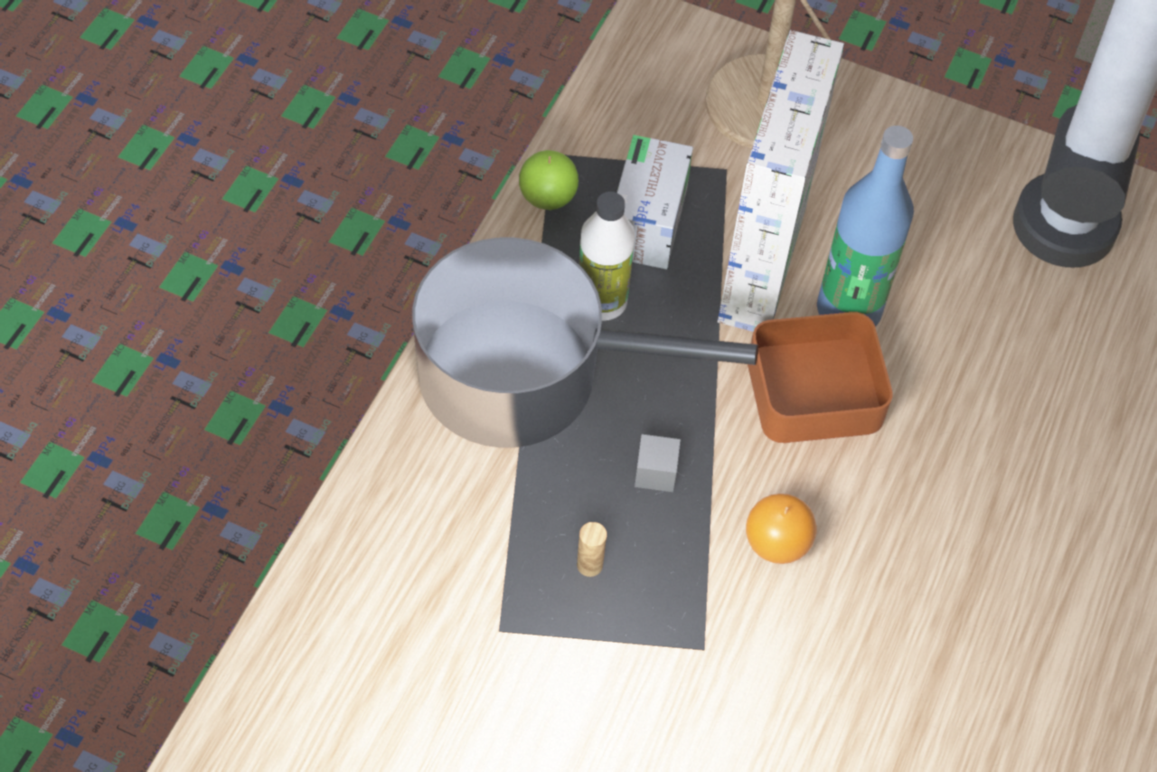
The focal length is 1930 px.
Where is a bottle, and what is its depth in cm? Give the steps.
Position in the image: (870, 234)
Opposite edges: (839, 215), (908, 233)
Size in the image = √((908 − 839)² + (233 − 215)²) = 71 px
Real size ≈ 7.5 cm
Distance from the camera = focal length × real size / size in the image = 1930 × 7.5 / 71 = 203.9 cm
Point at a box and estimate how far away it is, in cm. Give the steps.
Position in the image: (654, 195)
Opposite edges: (634, 261), (664, 141)
Size in the image = √((664 − 634)² + (261 − 141)²) = 124 px
Real size ≈ 14.3 cm
Distance from the camera = focal length × real size / size in the image = 1930 × 14.3 / 124 = 222.6 cm
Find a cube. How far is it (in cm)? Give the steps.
Position in the image: (657, 463)
Opposite edges: (654, 489), (661, 436)
Size in the image = √((661 − 654)² + (489 − 436)²) = 53 px
Real size ≈ 5.7 cm
Distance from the camera = focal length × real size / size in the image = 1930 × 5.7 / 53 = 207.6 cm
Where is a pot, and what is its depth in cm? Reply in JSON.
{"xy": [522, 342], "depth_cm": 214.9}
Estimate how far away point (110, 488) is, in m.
2.77
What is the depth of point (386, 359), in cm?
291.0
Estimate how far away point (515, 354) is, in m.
2.14
